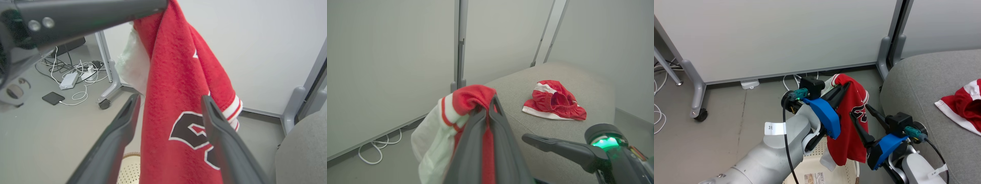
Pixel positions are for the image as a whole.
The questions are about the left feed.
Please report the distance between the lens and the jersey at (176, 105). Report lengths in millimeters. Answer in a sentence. The camera is separated from the jersey at (176, 105) by 119 millimeters.
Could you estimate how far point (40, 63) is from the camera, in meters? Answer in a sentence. The camera sees point (40, 63) at a depth of 1.61 meters.
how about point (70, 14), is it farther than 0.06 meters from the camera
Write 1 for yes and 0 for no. 1
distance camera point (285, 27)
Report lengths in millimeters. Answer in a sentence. The estimated depth of point (285, 27) from the camera is 493 millimeters.
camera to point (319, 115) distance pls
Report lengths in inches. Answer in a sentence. In this image, the depth of point (319, 115) is roughly 14 inches.
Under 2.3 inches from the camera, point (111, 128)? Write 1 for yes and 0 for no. 0
